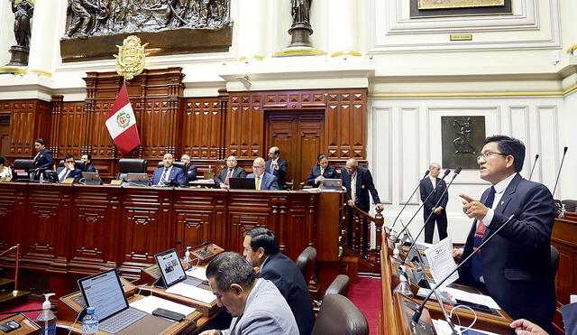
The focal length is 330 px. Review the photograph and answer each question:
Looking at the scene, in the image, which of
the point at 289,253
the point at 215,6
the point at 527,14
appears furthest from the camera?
the point at 215,6

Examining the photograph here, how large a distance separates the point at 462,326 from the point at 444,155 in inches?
219

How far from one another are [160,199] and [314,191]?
172cm

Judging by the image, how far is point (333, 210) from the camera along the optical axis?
3.62 m

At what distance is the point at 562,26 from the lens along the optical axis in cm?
610

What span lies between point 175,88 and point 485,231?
681 centimetres

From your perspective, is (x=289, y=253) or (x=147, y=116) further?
(x=147, y=116)

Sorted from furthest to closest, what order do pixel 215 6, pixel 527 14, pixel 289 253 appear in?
pixel 215 6 → pixel 527 14 → pixel 289 253

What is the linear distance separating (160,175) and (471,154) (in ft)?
18.4

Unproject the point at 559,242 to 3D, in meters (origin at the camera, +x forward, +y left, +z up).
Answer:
(3.29, -2.68, -0.74)

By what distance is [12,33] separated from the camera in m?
8.89

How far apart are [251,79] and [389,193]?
3544 millimetres

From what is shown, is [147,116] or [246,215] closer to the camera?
[246,215]

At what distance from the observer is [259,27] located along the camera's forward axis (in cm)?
695

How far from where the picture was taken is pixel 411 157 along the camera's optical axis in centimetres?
641

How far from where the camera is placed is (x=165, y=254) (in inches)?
88.5

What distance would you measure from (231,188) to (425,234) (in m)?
3.28

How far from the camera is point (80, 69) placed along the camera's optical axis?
806 cm

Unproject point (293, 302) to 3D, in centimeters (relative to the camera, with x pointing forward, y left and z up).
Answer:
(182, -3, -73)

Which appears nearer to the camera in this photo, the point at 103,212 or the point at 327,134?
the point at 103,212

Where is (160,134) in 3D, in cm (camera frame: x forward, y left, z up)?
(724, 280, 73)

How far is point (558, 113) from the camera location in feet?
19.6

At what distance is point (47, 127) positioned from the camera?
7.96 metres
